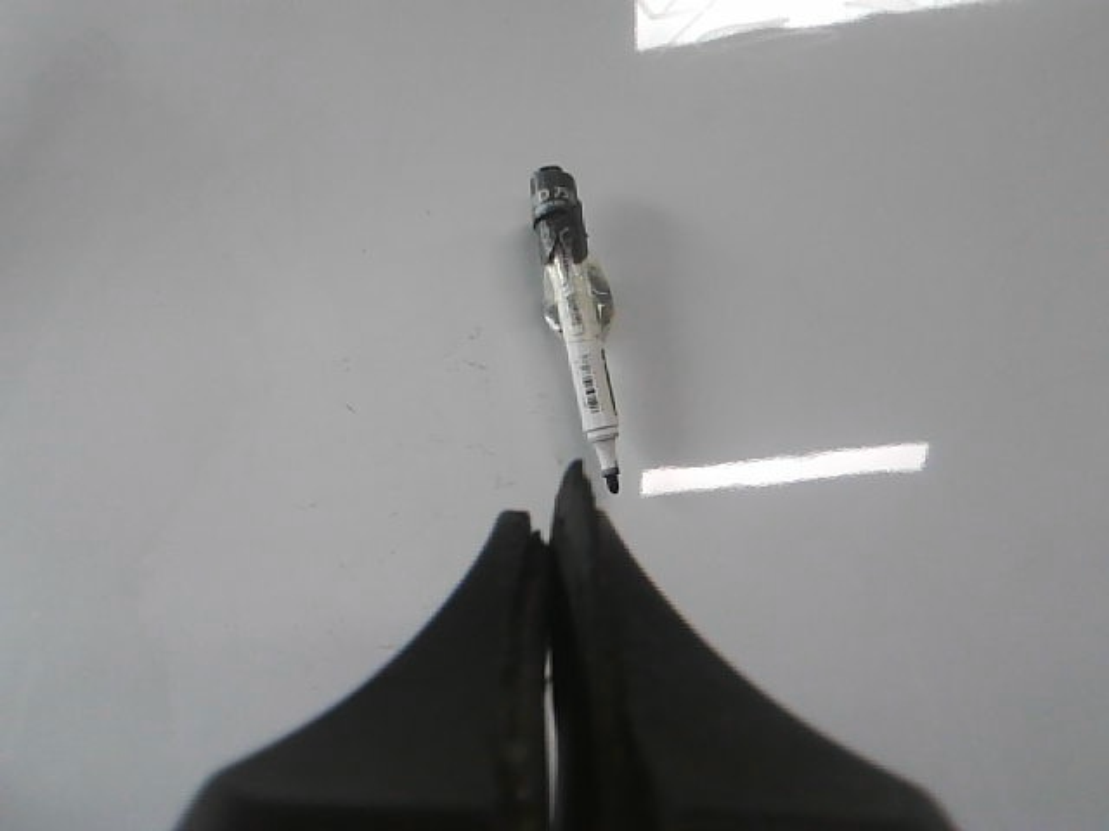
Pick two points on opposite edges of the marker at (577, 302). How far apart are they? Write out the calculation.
Actual span: about 12.8 cm
Opposite edges: (560, 168), (599, 472)
Span in pixels = sqrt((599 - 560)^2 + (472 - 168)^2) = 306 px
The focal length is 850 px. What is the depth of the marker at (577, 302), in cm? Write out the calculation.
Distance = focal length * actual span / span in pixels = 850 * 12.8 / 306 = 35.6 cm
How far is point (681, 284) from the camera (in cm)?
37.1
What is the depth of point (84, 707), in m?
0.34
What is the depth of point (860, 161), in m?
0.38
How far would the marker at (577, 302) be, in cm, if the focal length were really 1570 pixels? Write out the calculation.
Distance = focal length * actual span / span in pixels = 1570 * 12.8 / 306 = 65.7 cm
